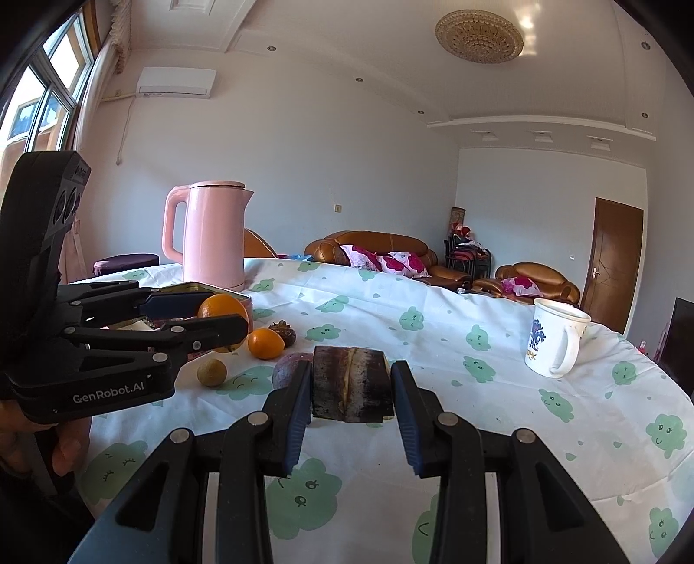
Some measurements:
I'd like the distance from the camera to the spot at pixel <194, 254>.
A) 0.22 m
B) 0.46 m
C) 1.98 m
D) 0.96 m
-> B
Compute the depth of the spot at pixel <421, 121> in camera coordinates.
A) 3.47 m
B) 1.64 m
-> A
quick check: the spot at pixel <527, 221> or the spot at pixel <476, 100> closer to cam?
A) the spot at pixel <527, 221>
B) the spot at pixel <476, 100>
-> B
